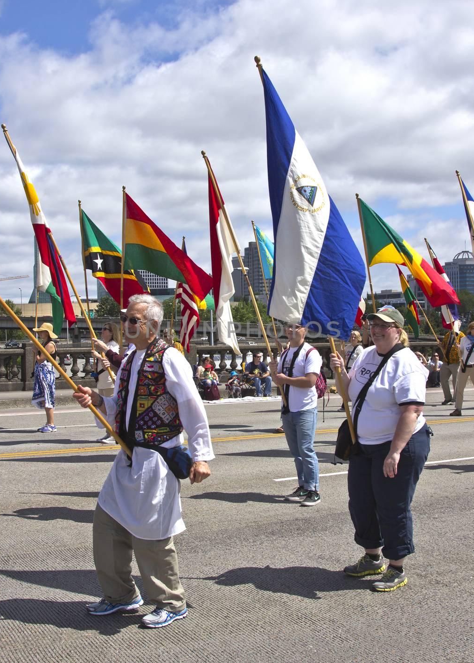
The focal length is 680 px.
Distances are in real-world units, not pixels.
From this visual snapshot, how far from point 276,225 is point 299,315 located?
3.51 feet

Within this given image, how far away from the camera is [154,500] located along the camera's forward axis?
387 centimetres

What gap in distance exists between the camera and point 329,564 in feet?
16.6

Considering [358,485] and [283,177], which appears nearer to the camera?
[358,485]

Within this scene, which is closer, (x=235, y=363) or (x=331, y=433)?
(x=331, y=433)

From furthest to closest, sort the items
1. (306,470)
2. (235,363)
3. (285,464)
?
(235,363) → (285,464) → (306,470)

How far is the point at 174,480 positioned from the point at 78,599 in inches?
45.4

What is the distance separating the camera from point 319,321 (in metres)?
7.14

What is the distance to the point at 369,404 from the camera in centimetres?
457

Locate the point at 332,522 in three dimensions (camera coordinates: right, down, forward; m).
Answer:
(0.88, 1.75, 6.27)

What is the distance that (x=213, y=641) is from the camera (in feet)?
12.4

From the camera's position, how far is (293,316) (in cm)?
708

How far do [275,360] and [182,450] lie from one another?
3.83 m

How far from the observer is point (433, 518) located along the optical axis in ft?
20.8

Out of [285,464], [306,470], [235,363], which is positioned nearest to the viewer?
[306,470]

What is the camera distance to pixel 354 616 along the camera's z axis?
13.7 ft

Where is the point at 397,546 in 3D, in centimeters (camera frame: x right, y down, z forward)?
(107, 143, 453)

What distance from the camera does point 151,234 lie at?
12.8m

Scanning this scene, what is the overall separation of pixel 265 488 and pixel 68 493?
220cm

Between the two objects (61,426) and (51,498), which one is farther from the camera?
(61,426)

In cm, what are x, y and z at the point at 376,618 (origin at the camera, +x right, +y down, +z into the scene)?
(84, 173, 412)

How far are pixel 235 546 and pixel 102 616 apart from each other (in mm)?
1631

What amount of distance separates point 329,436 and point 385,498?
7605 millimetres
